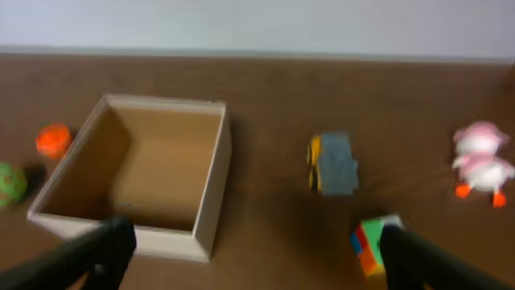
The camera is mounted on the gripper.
- What would it take, sideways and vertically, for the arm to point at the coloured cube @ 372,243?
- 136 millimeters to the right, then 161 millimeters down
- Along the direction of approach, how far does the coloured cube @ 372,243 lie ahead of the tips?
- 158 millimeters
